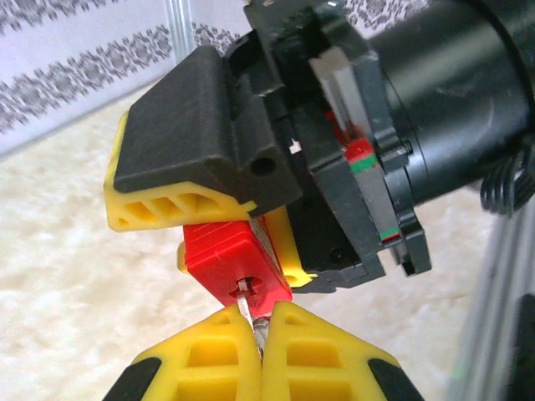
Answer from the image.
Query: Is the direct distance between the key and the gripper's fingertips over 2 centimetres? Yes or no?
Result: no
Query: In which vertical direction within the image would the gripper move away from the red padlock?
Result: down
